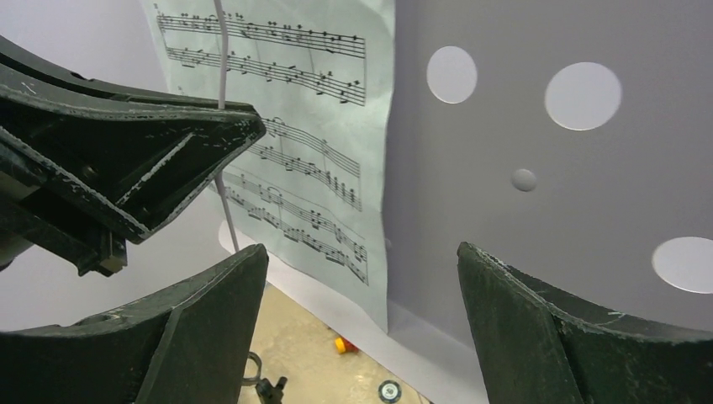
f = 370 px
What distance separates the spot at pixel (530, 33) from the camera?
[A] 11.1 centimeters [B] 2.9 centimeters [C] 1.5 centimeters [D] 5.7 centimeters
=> [A]
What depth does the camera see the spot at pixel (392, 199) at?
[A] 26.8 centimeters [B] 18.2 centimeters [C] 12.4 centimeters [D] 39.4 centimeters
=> [B]
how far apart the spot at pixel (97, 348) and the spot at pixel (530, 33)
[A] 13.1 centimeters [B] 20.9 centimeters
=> [A]
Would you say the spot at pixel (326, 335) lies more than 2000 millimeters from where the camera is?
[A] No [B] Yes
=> [A]
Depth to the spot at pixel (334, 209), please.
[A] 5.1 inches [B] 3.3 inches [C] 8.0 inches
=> [C]
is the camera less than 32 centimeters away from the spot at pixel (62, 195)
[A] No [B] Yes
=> [B]
